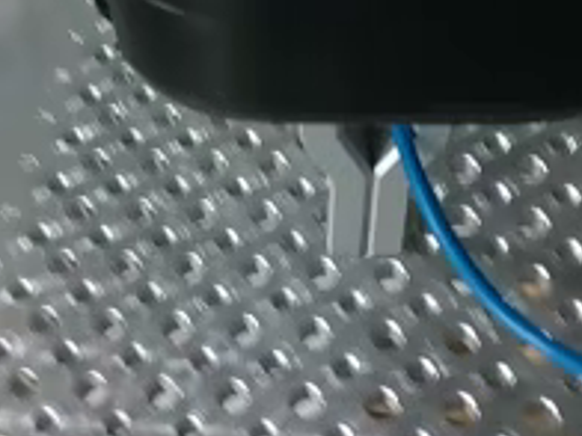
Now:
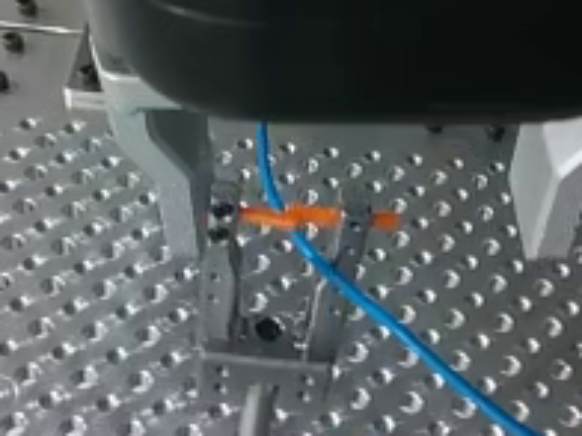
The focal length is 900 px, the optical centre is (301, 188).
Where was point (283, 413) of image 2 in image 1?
hidden
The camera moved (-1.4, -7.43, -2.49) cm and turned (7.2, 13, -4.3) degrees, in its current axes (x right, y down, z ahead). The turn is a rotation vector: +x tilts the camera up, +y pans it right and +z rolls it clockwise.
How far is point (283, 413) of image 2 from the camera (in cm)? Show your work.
Same point in image 1: hidden, so can't triangulate
Depth by eye: about 32.8 cm
